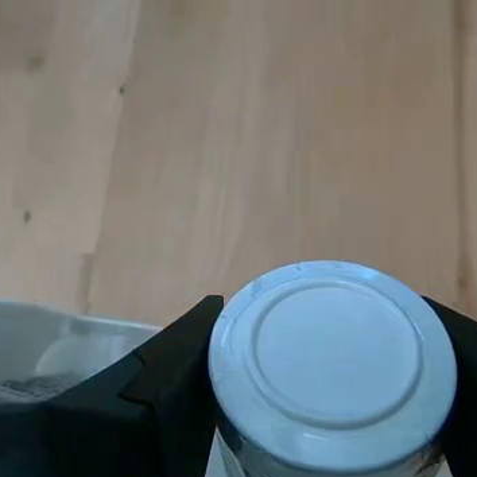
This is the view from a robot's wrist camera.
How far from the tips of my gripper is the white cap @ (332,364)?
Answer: 0.036m.
